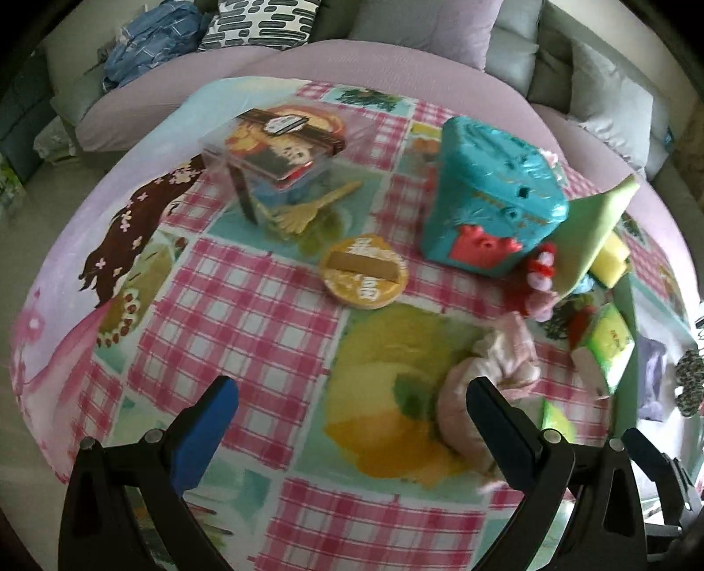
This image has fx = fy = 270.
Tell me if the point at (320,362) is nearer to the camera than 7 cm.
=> Nope
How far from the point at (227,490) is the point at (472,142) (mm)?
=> 236 mm
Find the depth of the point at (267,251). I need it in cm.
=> 18.4 cm
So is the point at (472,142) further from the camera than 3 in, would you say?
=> Yep
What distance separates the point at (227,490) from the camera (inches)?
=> 4.2 in
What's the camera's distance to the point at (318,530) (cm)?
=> 10.0 cm
